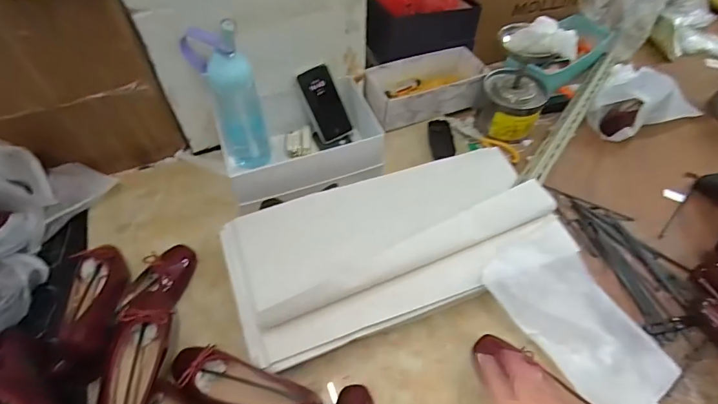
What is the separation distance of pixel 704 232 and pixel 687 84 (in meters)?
0.563

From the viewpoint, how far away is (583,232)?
0.815 m

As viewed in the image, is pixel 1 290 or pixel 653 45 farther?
pixel 653 45

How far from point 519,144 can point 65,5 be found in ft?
2.962

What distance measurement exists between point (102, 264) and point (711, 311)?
101.7 cm

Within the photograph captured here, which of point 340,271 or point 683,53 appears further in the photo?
point 683,53

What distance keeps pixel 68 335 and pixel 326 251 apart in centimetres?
36.2

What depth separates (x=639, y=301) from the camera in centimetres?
73.0

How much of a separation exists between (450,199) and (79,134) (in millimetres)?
699

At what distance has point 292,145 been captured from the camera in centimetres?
89.7

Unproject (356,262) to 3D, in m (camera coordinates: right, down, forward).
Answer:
(-0.003, 0.092, 0.623)

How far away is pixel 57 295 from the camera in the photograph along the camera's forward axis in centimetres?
72.4

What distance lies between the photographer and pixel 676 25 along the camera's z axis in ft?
3.738

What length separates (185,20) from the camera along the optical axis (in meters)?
0.658

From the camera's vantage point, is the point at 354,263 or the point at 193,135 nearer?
the point at 354,263

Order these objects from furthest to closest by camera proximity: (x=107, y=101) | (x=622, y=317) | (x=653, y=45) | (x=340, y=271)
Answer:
(x=653, y=45), (x=107, y=101), (x=622, y=317), (x=340, y=271)

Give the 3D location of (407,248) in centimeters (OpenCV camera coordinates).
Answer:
(7.6, 7.3, 64.1)

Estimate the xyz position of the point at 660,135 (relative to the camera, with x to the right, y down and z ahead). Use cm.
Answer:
(71.2, -15.6, 96.3)

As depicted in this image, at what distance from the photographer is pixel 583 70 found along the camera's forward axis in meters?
1.127

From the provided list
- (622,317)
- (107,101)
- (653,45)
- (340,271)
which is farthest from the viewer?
(653,45)

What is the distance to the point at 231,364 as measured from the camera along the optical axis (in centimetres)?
61.2

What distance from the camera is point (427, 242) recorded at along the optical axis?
2.123 ft

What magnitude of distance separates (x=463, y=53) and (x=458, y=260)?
0.560 meters
